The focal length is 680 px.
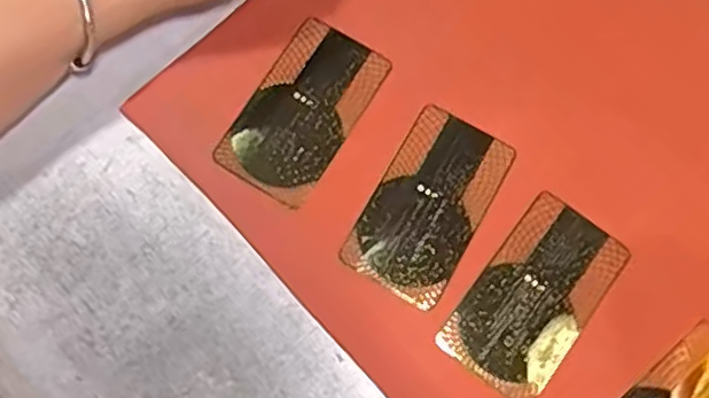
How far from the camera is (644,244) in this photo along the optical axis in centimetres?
31.1

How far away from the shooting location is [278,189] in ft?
1.026

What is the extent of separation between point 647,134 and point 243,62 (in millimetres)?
200

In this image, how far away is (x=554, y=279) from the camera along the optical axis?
0.303 metres

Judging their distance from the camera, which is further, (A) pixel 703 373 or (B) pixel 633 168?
(B) pixel 633 168

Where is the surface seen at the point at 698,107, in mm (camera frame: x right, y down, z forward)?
(175, -47, 349)

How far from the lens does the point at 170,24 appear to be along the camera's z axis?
0.336 meters

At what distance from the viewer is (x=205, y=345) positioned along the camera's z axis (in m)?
0.302

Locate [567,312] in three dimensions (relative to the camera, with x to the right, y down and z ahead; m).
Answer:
(0.093, 0.050, 0.300)

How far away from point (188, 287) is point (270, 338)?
0.143 feet

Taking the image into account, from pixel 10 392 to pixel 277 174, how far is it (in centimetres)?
15.0

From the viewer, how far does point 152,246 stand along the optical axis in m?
0.312

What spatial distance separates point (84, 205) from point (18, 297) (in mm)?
49

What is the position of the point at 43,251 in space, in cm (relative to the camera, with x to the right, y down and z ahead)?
(-14.2, 2.4, 31.1)

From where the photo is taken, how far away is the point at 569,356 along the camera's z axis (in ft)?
0.968

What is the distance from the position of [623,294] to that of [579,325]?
0.081 ft

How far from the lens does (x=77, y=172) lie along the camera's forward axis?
319mm

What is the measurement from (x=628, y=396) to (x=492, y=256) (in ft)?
0.266

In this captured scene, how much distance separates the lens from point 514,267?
30.4 cm
